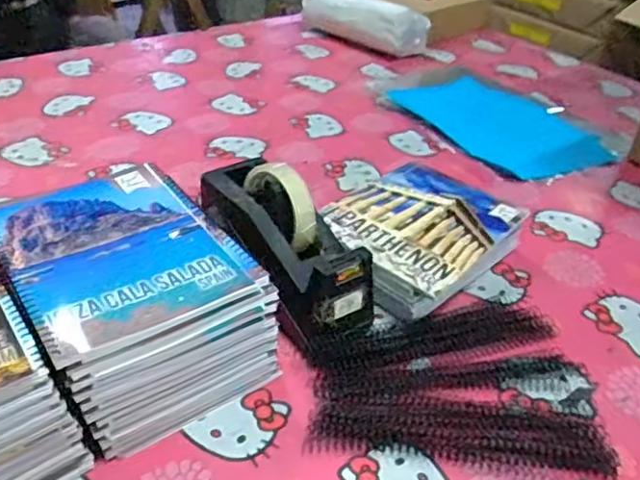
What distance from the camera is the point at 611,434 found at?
19.25 inches

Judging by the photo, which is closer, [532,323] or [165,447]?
[165,447]

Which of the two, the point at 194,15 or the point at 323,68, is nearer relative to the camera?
the point at 323,68

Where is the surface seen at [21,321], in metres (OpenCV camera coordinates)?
(-0.198, 0.054, 0.391)

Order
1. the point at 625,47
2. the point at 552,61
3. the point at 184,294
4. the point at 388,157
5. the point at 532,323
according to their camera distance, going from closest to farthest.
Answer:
the point at 184,294, the point at 532,323, the point at 388,157, the point at 552,61, the point at 625,47

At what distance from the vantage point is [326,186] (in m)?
0.778

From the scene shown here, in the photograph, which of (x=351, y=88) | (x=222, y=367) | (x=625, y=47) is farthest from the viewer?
(x=625, y=47)

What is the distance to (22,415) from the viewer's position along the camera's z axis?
0.371m

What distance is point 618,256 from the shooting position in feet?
2.273

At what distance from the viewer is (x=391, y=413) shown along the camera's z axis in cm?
49.0

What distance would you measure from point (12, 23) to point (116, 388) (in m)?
1.494

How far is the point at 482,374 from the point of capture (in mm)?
542

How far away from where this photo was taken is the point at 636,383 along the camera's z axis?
550 mm

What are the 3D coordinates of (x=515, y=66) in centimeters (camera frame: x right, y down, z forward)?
(38.0, -33.7, 120.0)

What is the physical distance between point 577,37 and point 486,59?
1030mm

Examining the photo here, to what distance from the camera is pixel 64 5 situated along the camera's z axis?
1651mm

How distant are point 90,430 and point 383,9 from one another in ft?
3.146

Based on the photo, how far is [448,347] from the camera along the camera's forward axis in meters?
0.563

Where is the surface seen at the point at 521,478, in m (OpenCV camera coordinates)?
(0.151, 0.180, 0.457)

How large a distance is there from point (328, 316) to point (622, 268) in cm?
35.6

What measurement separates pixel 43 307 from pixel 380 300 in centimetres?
30.9

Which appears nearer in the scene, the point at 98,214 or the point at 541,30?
the point at 98,214

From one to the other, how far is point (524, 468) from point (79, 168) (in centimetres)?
62.1
